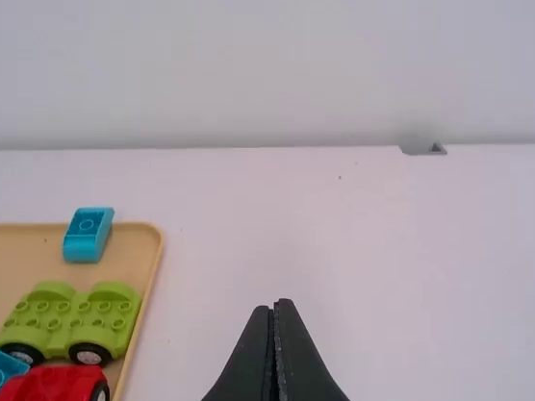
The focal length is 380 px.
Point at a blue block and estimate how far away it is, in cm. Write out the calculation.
Position in the image: (91, 222)
Opposite edges: (77, 262), (95, 208)
Span in pixels = √((95 - 77)² + (262 - 208)²) = 57 px
Physical span ≈ 5.5 cm
Depth = focal length × physical span / span in pixels = 380 × 5.5 / 57 = 36.7 cm
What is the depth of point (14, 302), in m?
0.319
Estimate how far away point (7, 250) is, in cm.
37.1
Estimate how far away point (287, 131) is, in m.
0.579
